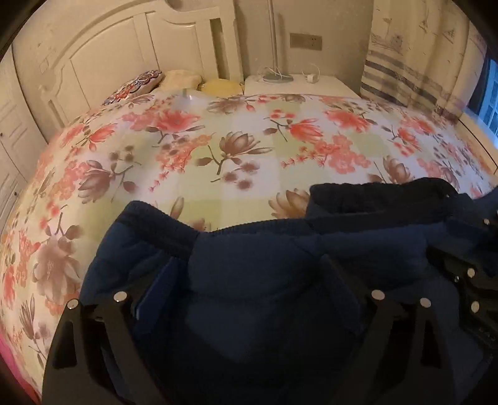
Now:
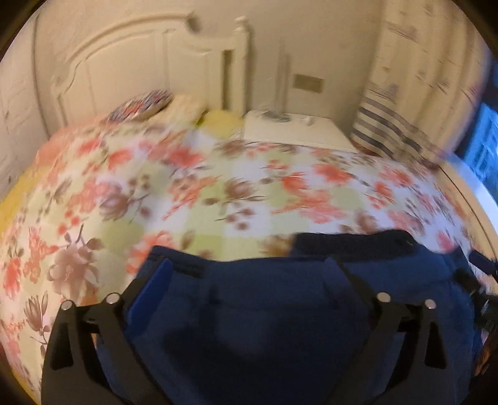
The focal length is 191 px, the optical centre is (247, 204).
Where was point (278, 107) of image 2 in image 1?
[278, 68]
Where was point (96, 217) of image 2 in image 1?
[75, 201]
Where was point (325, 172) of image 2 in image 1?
[339, 118]
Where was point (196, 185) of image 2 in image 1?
[188, 147]
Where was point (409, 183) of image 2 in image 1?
[432, 132]
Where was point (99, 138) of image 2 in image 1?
[83, 123]
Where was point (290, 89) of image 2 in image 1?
[288, 49]
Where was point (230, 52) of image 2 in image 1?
[218, 20]
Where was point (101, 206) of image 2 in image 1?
[80, 188]
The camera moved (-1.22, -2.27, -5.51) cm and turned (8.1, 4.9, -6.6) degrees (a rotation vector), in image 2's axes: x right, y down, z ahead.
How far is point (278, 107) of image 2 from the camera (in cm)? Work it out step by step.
Match in image 1: (278, 68)
Lens distortion: too large to triangulate
Depth by eye ~ 98.9 cm
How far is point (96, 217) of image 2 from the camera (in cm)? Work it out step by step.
Match in image 1: (75, 201)
Lens distortion: too large to triangulate
Depth by eye ~ 18.9 cm
